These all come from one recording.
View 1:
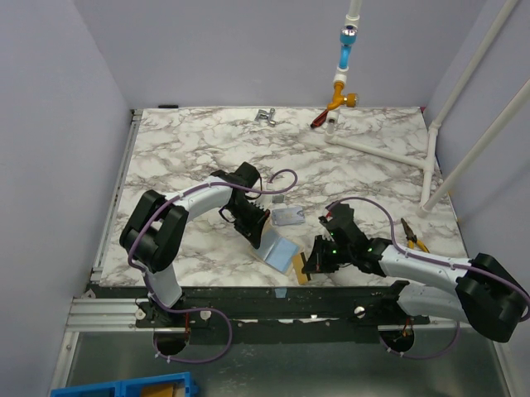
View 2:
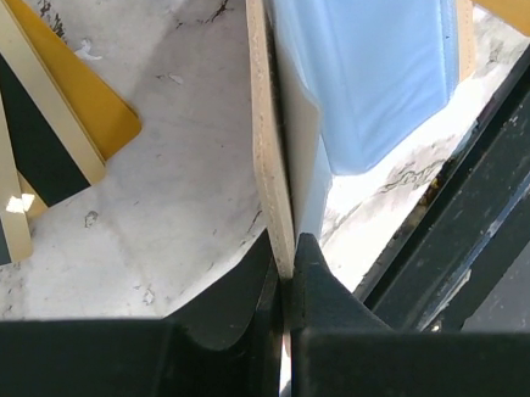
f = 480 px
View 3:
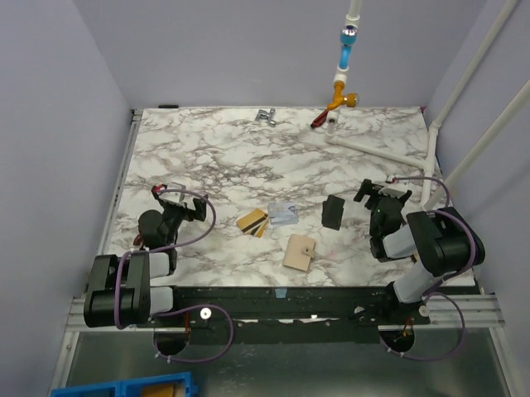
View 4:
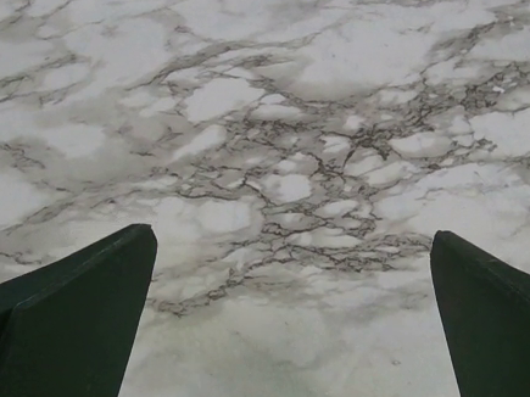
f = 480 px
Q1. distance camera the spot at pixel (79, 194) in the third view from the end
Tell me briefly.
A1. I'd estimate 5.8 in.

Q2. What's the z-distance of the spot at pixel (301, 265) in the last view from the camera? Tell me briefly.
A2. Roughly 10.3 in.

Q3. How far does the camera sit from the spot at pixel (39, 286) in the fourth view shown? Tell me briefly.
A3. Approximately 3.9 in.

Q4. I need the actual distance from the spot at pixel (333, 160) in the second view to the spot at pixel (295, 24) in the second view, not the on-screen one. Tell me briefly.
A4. About 2.3 in.

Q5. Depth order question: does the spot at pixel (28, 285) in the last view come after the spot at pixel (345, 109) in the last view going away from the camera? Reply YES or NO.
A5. NO

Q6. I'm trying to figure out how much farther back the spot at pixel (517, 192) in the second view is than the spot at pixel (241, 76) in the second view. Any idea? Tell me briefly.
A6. Just about 5.5 in.

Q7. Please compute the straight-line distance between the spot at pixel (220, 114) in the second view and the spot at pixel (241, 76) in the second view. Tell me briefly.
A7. I get 0.6 in.

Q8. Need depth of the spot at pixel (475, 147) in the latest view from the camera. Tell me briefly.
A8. Roughly 11.8 in.

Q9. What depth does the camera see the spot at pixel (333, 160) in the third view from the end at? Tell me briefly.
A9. Estimated at 7.1 in.

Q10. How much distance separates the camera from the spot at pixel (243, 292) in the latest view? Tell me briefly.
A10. 10.1 in, roughly.

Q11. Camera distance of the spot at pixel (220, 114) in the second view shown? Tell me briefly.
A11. It's roughly 6.1 in from the lens.

